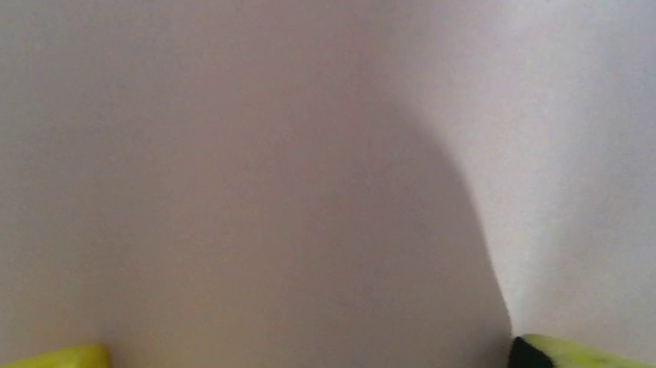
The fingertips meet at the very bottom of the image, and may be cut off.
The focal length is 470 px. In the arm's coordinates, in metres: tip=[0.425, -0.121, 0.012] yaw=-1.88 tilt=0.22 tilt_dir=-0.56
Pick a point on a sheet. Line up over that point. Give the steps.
Sheet: at (289, 138)
Spot straight below the gripper: (313, 358)
Offset right in the image ≈ -0.004 m
Offset up in the image ≈ 0.045 m
Image right, in the arm's axes = (cos(yaw), sin(yaw)) = (cos(-1.88), sin(-1.88)) = (-0.304, -0.953)
Image up, in the arm's axes = (-sin(yaw), cos(yaw)) = (0.953, -0.304)
Move = offset right × image right + offset up × image up = -0.004 × (-0.304, -0.953) + 0.045 × (0.953, -0.304) = (0.044, -0.010) m
Goal = tip + move = (0.425, -0.121) + (0.044, -0.010) = (0.469, -0.131) m
Length of the move = √(0.044² + (-0.010)²) = 0.045 m
Lined up before the move (within 0.02 m)? 0.045 ≥ 0.02, so no
